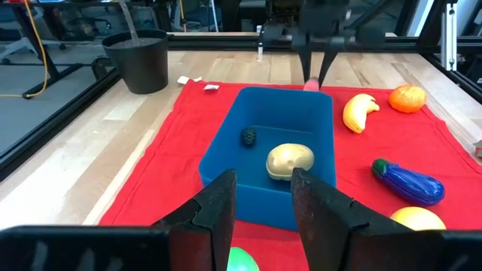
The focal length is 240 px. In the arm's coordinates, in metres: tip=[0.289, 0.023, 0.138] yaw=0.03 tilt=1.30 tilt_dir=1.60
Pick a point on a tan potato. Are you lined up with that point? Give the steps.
Tan potato: pixel (291, 155)
Where the gripper would land if lowered straight down: below the image
Offset right in the image ≈ 0.043 m
Offset up in the image ≈ 0.140 m
Image right, in the arm's axes = (cos(yaw), sin(yaw)) = (cos(0.03), sin(0.03)) = (1.000, 0.030)
Image up, in the arm's axes = (-sin(yaw), cos(yaw)) = (-0.030, 1.000)
Move = offset right × image right + offset up × image up = 0.043 × (1.000, 0.030) + 0.140 × (-0.030, 1.000) = (0.039, 0.141) m
Goal = tip + move = (0.289, 0.023) + (0.039, 0.141) = (0.328, 0.164) m
Distance to move = √(0.039² + 0.141²) = 0.146 m
Lined up (within 0.02 m)? 0.146 ≥ 0.02, so no
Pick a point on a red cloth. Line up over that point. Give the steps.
Red cloth: pixel (410, 139)
Where the gripper would land if lowered straight down: below the image
Offset right in the image ≈ 0.228 m
Offset up in the image ≈ 0.204 m
Image right, in the arm's axes = (cos(yaw), sin(yaw)) = (cos(0.03), sin(0.03)) = (1.000, 0.030)
Image up, in the arm's axes = (-sin(yaw), cos(yaw)) = (-0.030, 1.000)
Move = offset right × image right + offset up × image up = 0.228 × (1.000, 0.030) + 0.204 × (-0.030, 1.000) = (0.222, 0.211) m
Goal = tip + move = (0.289, 0.023) + (0.222, 0.211) = (0.511, 0.234) m
Distance to move = √(0.222² + 0.211²) = 0.306 m
Lined up to begin with (within 0.02 m)? 0.306 ≥ 0.02, so no
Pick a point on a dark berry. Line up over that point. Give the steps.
Dark berry: pixel (248, 132)
Where the gripper would land if lowered straight down: below the image
Offset right in the image ≈ -0.006 m
Offset up in the image ≈ 0.207 m
Image right, in the arm's axes = (cos(yaw), sin(yaw)) = (cos(0.03), sin(0.03)) = (1.000, 0.030)
Image up, in the arm's axes = (-sin(yaw), cos(yaw)) = (-0.030, 1.000)
Move = offset right × image right + offset up × image up = -0.006 × (1.000, 0.030) + 0.207 × (-0.030, 1.000) = (-0.012, 0.207) m
Goal = tip + move = (0.289, 0.023) + (-0.012, 0.207) = (0.277, 0.230) m
Distance to move = √((-0.012)² + 0.207²) = 0.207 m
Lined up to begin with (within 0.02 m)? 0.207 ≥ 0.02, so no
